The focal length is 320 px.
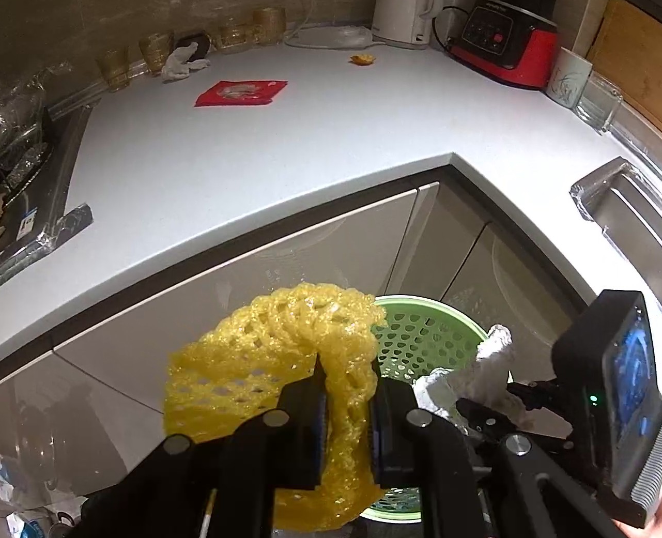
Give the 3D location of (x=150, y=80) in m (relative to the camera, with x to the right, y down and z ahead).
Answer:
(-0.360, -0.376, 0.476)

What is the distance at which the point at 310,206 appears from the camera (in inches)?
10.86

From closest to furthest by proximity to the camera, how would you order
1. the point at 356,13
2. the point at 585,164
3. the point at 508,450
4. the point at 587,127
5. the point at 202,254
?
the point at 508,450 → the point at 202,254 → the point at 585,164 → the point at 587,127 → the point at 356,13

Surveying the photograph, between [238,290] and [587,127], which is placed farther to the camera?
[587,127]

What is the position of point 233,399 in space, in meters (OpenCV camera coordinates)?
(-0.036, 0.048, 0.106)

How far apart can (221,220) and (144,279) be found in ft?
0.286

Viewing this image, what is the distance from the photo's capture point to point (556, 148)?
0.369m

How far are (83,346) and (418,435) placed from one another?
0.326 metres

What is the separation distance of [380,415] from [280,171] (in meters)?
0.245

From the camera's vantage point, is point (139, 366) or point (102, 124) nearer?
point (139, 366)

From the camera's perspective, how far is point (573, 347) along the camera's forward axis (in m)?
0.095

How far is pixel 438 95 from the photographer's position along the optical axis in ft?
1.383

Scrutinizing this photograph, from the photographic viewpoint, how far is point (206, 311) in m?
0.319

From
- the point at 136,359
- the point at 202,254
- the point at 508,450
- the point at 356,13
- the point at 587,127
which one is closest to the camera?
the point at 508,450

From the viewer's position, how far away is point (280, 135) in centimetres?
32.0

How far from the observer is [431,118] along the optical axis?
0.367 meters

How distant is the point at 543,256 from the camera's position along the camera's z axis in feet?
0.877

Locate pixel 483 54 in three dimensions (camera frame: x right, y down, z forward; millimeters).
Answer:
(318, -467, 510)

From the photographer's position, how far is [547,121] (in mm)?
432

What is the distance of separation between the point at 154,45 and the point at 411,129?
1.703 feet

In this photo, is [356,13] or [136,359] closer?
[136,359]

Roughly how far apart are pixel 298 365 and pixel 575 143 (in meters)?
0.578

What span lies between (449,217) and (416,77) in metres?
0.278
